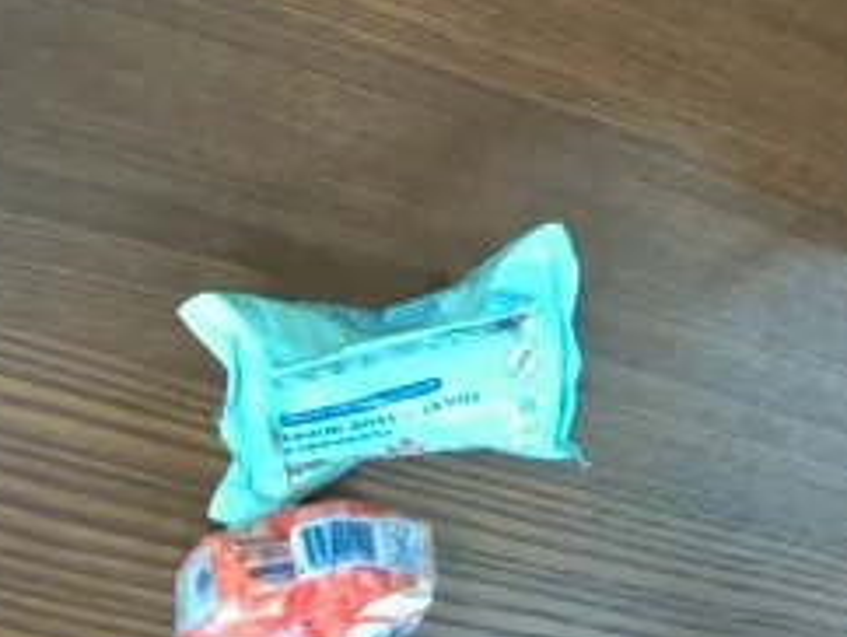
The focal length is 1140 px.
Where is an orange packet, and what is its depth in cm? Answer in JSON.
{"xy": [313, 579], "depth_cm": 33.0}
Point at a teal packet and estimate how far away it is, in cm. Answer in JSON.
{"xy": [439, 372], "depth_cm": 33.5}
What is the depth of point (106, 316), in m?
0.351
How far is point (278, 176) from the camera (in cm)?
36.1
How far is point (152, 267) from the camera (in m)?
0.353
